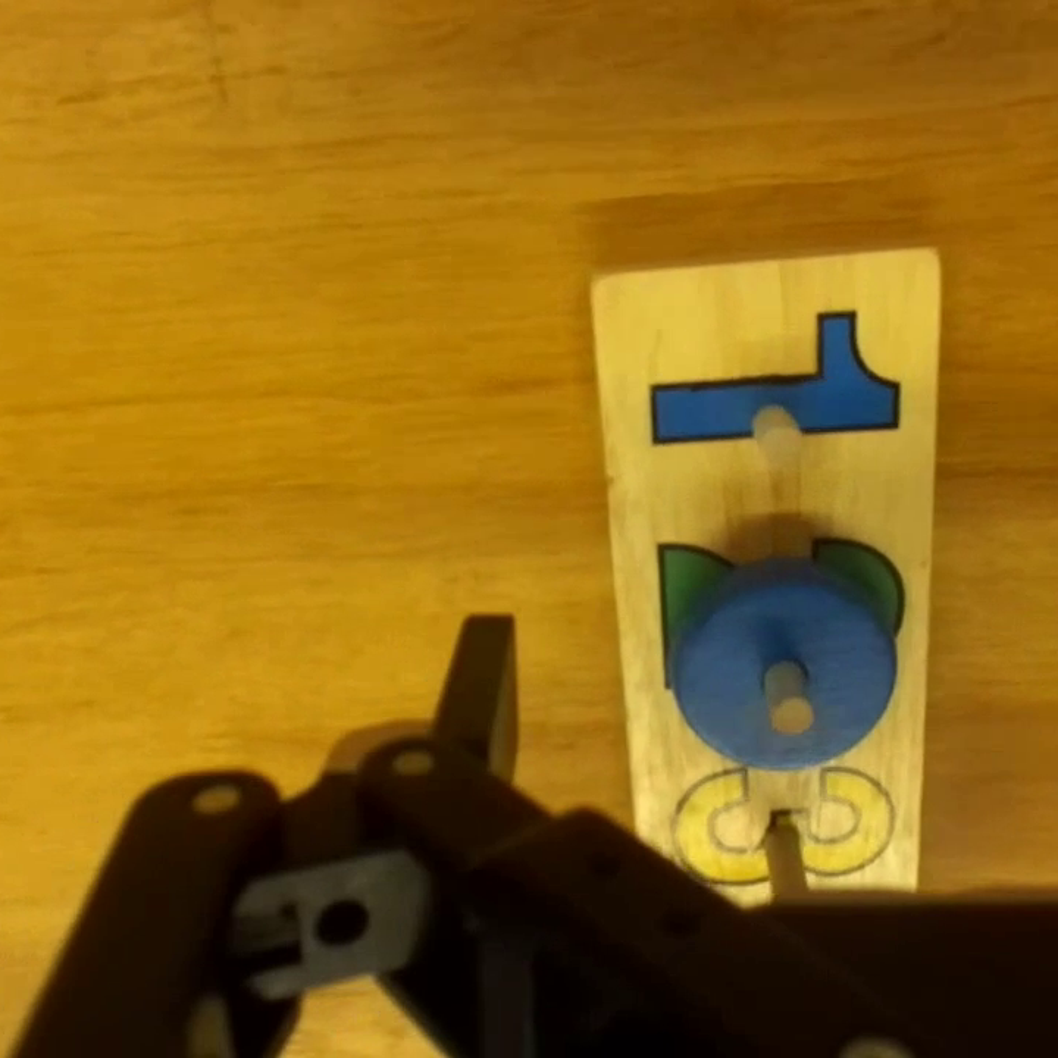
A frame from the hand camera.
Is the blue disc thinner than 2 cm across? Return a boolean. false
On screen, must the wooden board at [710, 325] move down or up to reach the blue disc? down
